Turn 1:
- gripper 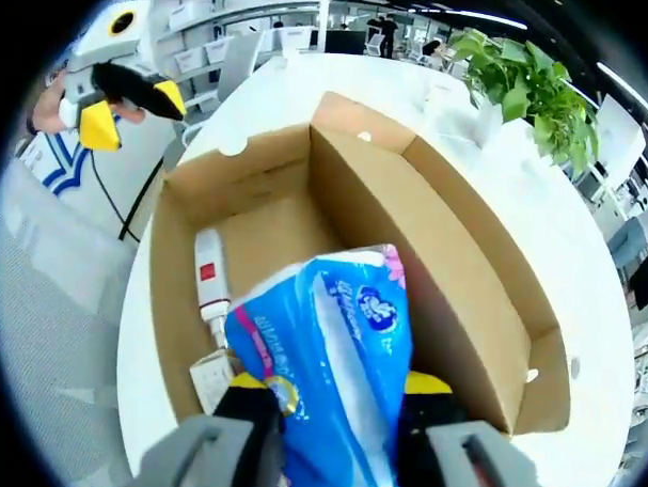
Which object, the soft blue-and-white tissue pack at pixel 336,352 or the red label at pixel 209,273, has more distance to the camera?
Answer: The red label
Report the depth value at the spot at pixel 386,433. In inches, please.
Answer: 2.2 in
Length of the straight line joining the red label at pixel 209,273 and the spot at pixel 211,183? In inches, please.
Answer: 3.4 in
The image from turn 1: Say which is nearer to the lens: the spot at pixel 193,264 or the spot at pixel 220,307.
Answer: The spot at pixel 220,307
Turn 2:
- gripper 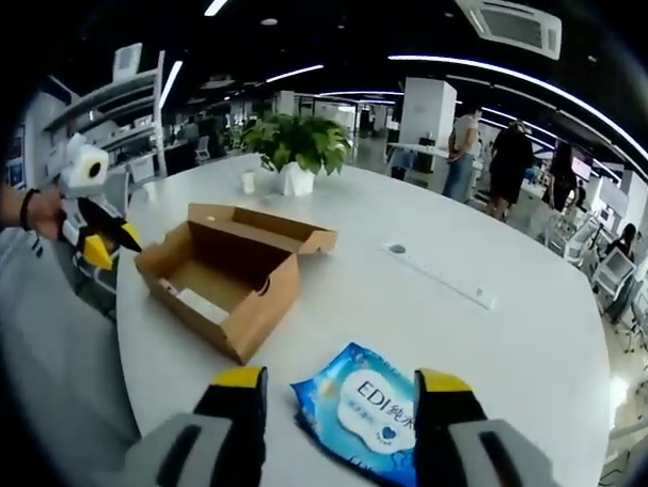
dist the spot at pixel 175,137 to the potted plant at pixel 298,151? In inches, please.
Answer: 213.1 in
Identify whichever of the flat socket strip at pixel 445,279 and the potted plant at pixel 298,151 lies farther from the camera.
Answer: The potted plant
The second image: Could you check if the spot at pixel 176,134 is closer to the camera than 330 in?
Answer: Yep
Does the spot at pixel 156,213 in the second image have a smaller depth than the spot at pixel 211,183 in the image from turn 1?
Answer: Nope
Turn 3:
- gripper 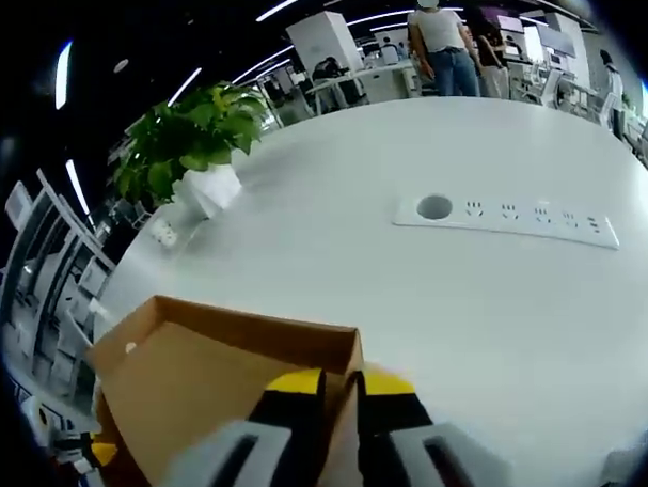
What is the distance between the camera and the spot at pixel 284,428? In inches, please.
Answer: 2.0 in
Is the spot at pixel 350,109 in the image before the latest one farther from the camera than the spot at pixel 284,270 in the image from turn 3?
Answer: Yep
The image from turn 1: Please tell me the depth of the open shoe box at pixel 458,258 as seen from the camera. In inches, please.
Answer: 5.8 in
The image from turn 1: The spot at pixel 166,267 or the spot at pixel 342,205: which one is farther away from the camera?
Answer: The spot at pixel 342,205
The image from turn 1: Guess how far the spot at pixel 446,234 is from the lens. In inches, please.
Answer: 6.6 in
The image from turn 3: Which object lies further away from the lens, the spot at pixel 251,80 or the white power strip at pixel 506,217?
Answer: The spot at pixel 251,80
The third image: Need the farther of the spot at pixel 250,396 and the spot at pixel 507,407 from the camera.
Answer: The spot at pixel 250,396
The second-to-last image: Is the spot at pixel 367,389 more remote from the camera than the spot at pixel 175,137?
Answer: Nope
